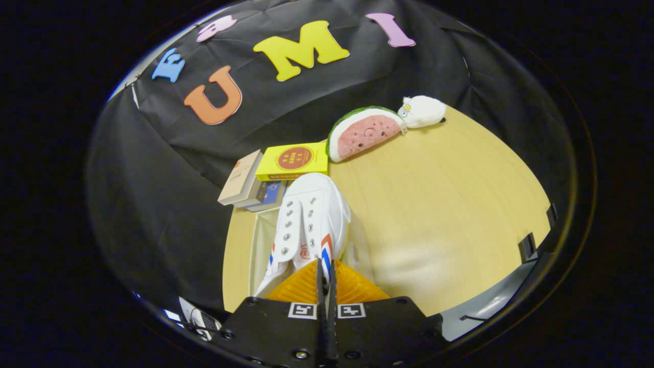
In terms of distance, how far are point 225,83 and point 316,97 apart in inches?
19.05

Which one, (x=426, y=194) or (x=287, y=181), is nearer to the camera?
(x=426, y=194)

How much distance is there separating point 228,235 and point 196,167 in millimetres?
531

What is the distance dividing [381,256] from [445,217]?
179 millimetres

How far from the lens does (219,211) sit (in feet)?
2.75

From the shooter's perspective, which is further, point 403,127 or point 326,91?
point 326,91

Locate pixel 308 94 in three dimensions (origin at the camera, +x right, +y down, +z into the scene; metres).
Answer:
(-0.107, -0.486, 0.636)

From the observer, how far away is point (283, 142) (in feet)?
2.61

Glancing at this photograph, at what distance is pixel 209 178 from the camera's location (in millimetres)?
816

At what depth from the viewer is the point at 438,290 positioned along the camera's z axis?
202 mm

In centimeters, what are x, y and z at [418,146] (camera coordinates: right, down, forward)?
(29.4, -15.7, 48.6)

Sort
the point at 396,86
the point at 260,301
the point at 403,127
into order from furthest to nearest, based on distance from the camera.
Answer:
the point at 396,86 → the point at 403,127 → the point at 260,301

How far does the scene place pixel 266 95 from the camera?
0.60m

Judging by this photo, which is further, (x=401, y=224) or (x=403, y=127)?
(x=403, y=127)

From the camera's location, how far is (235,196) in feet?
1.72

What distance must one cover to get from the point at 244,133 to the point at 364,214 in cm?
73.0

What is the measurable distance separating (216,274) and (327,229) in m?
0.98

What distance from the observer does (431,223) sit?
316 millimetres

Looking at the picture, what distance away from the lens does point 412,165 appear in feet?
1.48

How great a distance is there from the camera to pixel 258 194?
1.807ft

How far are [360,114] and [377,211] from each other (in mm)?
356

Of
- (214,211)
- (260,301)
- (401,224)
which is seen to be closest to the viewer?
(260,301)

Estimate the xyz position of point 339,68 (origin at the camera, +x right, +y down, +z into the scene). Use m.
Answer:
(0.035, -0.613, 0.546)
